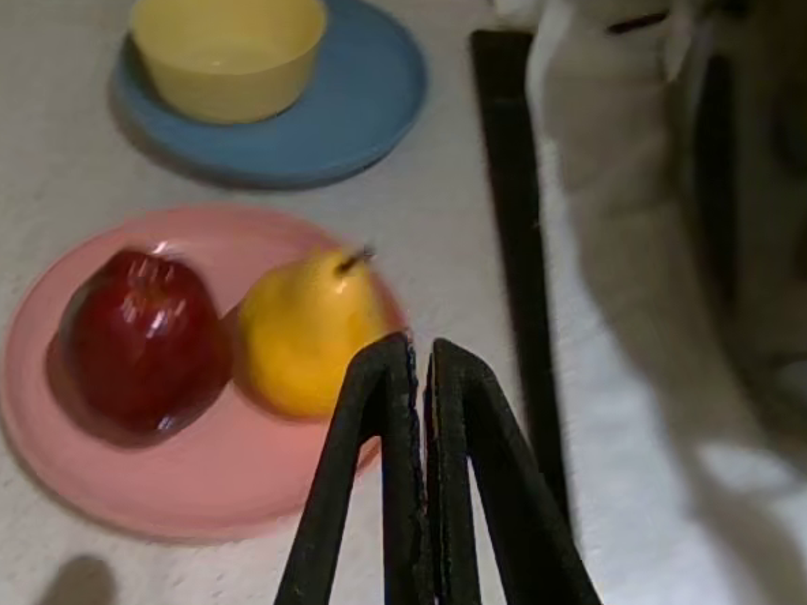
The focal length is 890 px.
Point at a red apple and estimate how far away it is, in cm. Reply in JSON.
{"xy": [141, 333], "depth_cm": 33.7}
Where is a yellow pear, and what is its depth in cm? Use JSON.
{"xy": [311, 316], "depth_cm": 36.3}
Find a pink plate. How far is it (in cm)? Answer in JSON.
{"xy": [207, 487], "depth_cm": 38.3}
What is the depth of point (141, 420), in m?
0.357
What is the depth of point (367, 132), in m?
0.507
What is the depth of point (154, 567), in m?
0.363
